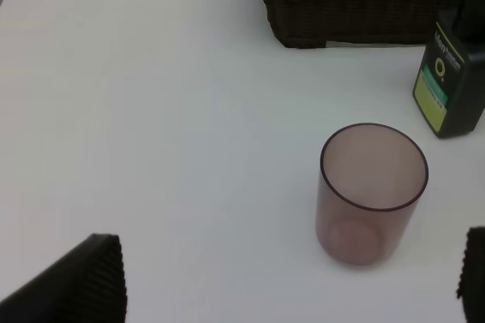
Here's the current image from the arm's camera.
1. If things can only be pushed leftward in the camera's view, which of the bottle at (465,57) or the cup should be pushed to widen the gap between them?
The cup
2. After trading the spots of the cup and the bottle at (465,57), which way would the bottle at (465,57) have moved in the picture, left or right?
Left
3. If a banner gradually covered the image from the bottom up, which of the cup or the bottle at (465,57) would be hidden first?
The cup
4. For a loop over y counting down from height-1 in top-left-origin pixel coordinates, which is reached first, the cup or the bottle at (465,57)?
The cup
